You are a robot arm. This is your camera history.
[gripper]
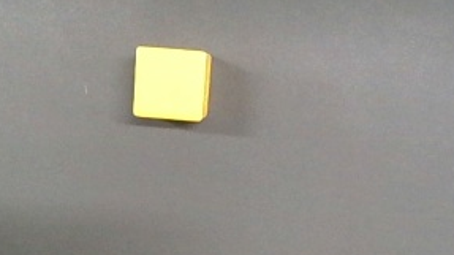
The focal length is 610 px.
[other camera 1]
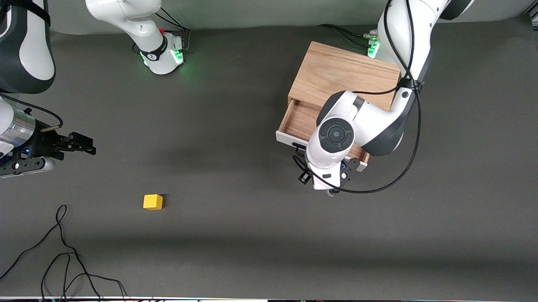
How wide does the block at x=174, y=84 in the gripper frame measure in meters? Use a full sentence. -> The estimated width of the block at x=174, y=84 in the gripper frame is 0.056m.
